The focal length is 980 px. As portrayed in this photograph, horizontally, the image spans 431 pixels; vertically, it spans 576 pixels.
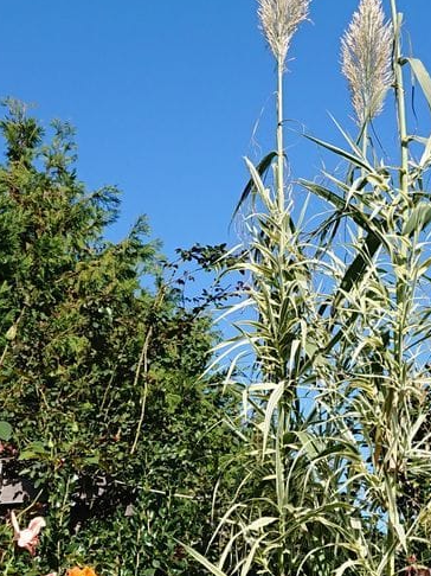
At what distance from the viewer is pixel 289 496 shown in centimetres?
261

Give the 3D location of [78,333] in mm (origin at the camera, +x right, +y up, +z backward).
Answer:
(-683, -228, -4899)

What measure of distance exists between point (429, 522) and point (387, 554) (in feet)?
0.52

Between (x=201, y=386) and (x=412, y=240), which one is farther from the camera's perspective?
(x=201, y=386)

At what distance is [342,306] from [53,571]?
131cm

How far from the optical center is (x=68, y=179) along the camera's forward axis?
39.9 ft

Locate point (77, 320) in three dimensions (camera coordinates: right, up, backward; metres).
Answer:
(-0.68, -0.16, -4.81)

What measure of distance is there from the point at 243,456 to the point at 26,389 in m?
1.58

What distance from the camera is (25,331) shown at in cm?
469

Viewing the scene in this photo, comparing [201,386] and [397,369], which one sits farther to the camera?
[201,386]

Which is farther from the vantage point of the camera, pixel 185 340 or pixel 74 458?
pixel 185 340

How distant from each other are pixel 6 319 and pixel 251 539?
4.41 metres

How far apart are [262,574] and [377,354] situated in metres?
0.65

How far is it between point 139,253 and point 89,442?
551 cm

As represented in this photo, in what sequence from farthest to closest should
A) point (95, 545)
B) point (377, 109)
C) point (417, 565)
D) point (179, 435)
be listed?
point (179, 435)
point (95, 545)
point (377, 109)
point (417, 565)

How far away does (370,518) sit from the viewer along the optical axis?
8.23ft

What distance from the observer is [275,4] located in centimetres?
339

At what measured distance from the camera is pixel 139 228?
1111 cm

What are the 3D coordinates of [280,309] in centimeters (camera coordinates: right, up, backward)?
(18, -6, -277)

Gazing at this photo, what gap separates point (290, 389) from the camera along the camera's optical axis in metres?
2.70

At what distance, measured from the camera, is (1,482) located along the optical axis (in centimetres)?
428

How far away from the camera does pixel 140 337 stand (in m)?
4.53

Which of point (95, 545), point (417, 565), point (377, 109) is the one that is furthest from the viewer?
point (95, 545)
